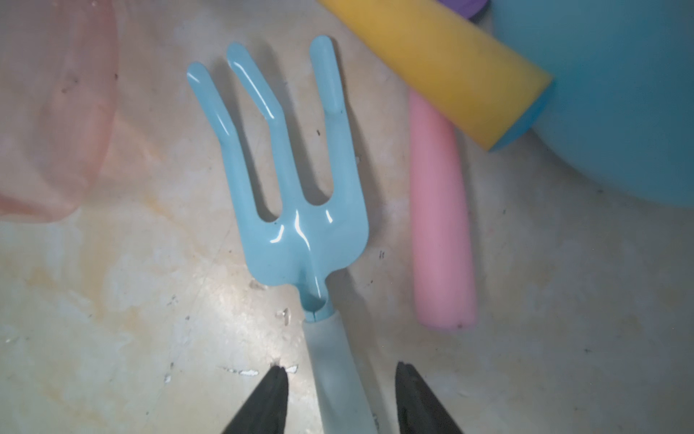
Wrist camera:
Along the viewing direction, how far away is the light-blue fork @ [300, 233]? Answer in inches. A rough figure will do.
4 in
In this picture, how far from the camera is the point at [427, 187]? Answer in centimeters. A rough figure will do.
10 cm
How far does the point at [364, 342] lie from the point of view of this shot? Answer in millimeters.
121 mm
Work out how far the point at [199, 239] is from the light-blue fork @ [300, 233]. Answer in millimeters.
58 mm
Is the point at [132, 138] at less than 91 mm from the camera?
no
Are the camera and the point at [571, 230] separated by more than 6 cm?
yes
